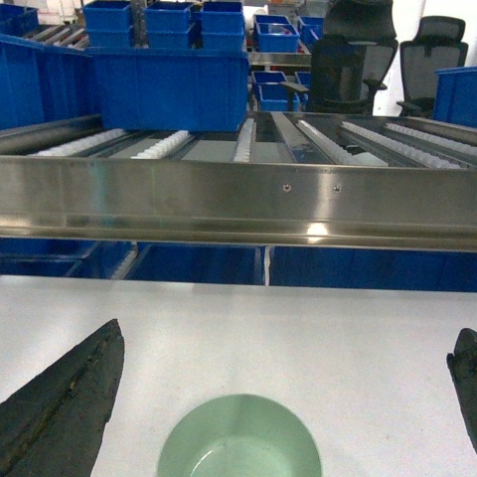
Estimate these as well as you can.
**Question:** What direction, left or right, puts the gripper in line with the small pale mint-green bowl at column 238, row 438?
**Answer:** left

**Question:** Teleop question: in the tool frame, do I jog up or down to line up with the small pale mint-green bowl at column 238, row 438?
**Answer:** down

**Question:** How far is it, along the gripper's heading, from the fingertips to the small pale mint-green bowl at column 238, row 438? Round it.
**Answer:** ~14 centimeters

